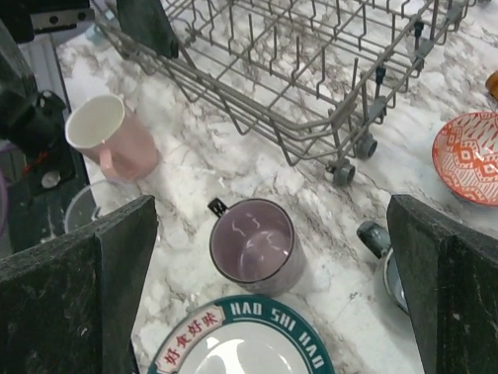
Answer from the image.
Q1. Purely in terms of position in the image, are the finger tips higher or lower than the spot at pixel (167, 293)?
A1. higher

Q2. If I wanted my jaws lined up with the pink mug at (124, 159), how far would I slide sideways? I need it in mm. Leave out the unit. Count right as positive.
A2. -203

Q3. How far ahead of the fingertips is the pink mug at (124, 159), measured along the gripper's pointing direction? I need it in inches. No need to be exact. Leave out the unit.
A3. 9

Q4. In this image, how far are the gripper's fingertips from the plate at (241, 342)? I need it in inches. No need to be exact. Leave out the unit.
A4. 13

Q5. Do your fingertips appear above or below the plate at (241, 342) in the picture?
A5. above

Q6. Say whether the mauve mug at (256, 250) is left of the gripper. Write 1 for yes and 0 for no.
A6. 1

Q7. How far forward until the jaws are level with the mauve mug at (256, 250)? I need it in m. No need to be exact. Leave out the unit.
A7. 0.13

